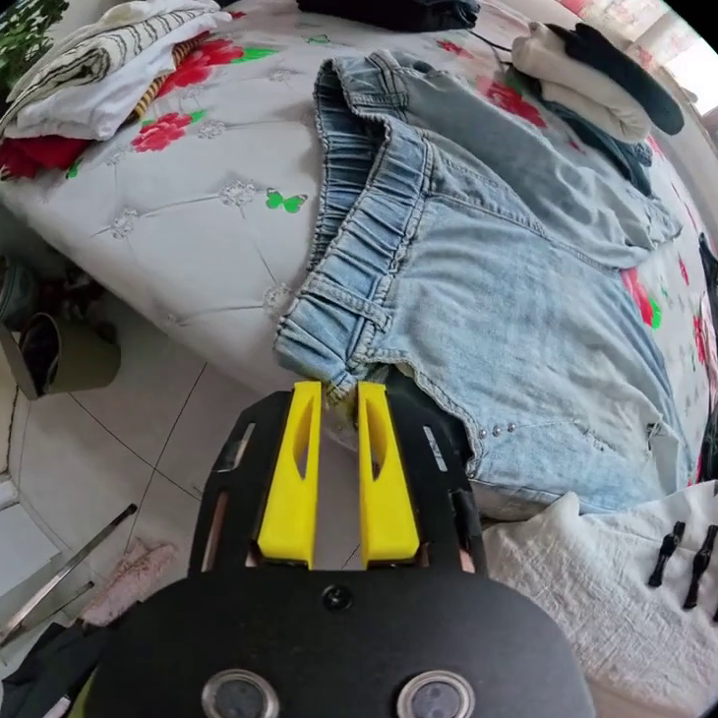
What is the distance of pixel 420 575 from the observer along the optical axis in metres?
0.046

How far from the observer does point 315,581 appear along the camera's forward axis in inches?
1.74

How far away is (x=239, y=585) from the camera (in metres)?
0.041

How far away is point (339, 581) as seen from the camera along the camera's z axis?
44 mm

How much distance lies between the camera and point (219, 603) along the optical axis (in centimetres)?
3.7

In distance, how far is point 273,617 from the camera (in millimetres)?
37

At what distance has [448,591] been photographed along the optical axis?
4.3 cm

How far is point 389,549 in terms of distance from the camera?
2.26 inches

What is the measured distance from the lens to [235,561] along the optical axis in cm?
5.0
